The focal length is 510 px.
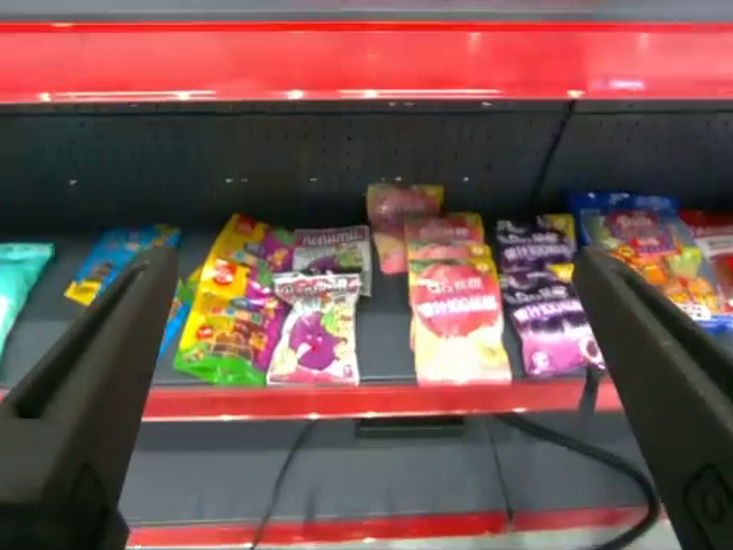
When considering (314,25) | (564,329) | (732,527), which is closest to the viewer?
(732,527)

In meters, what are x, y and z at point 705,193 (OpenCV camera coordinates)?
(0.510, -0.122, 0.812)

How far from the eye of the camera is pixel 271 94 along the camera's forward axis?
29.3 cm

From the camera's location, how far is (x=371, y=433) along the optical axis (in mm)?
938

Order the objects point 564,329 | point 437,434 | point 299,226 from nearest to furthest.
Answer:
point 564,329, point 299,226, point 437,434

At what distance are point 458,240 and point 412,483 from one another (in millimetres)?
452

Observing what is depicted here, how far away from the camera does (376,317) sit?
0.653 metres

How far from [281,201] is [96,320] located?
666 mm

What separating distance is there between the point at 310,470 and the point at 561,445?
0.464 m

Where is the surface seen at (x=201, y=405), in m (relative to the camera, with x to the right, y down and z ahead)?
(-0.189, 0.149, 0.581)

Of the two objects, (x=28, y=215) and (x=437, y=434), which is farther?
(x=437, y=434)

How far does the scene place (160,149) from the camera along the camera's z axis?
2.189 ft

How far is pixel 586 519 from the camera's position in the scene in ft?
3.033

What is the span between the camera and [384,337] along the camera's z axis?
25.05 inches

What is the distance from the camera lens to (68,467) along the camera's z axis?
0.231ft

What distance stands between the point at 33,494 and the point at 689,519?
100 mm

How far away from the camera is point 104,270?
647 millimetres

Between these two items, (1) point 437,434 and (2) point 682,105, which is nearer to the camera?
(2) point 682,105

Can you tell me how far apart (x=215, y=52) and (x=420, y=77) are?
114mm

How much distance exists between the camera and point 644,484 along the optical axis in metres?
0.937

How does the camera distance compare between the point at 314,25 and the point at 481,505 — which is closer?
the point at 314,25

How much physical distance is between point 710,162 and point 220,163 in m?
0.690

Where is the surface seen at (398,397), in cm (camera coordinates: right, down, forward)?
(3.6, 14.3, 60.3)
